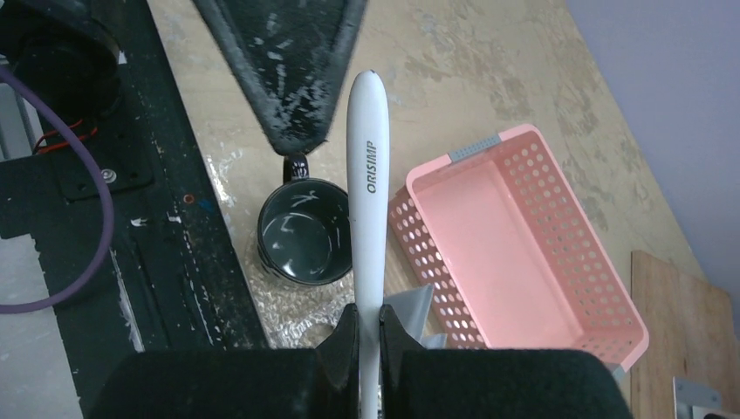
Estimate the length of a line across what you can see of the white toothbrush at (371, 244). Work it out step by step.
Actual size ≈ 1.3 cm
Edge pixels: (351, 244), (386, 244)
Apparent size = 386 − 351 = 35 px
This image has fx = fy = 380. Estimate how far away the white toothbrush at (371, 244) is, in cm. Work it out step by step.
Distance from the camera = focal length × actual size ÷ apparent size = 380 × 1.3 ÷ 35 = 14.1 cm
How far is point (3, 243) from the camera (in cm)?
30.1
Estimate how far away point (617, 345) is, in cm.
44.4
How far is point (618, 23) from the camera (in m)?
0.651
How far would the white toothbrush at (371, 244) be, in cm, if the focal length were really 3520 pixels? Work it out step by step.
Distance from the camera = focal length × actual size ÷ apparent size = 3520 × 1.3 ÷ 35 = 130.7 cm
